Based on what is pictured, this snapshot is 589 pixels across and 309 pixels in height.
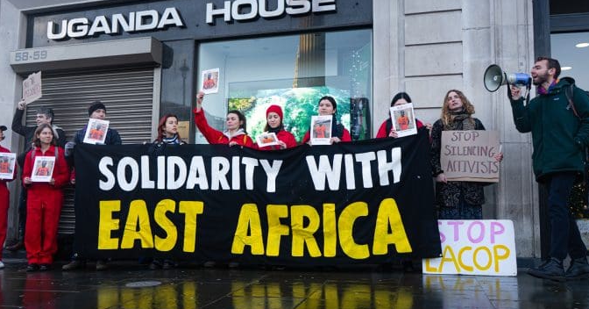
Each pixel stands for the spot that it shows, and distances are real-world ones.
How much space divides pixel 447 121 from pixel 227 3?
14.1 ft

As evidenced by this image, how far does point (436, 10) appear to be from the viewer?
6.92 meters

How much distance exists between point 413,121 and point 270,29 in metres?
3.42

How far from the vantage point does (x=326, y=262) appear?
558 centimetres

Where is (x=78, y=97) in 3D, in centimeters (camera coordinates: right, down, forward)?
(-401, -105, 874)

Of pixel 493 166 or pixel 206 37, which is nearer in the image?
pixel 493 166

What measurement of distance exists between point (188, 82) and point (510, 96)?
5.05 meters

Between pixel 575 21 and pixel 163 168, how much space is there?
6.39 m

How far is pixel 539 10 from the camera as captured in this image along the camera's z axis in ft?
22.6

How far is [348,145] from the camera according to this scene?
19.0 ft

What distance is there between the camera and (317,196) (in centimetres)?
573

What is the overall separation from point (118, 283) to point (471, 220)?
3.97 meters

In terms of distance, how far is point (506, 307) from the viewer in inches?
150

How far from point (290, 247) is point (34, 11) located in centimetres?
717

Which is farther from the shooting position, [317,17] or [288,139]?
[317,17]

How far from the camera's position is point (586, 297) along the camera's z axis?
13.9 feet

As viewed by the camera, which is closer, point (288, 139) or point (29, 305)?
point (29, 305)

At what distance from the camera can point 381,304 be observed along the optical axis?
392 centimetres

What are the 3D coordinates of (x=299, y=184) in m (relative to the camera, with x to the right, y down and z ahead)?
(0.06, 0.37, 5.79)

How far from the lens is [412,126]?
5.58 metres

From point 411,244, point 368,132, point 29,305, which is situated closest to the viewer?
point 29,305

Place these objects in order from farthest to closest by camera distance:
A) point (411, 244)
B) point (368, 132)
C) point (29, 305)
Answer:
1. point (368, 132)
2. point (411, 244)
3. point (29, 305)

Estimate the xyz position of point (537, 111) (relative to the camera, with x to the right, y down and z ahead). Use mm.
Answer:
(2719, -475, 5367)
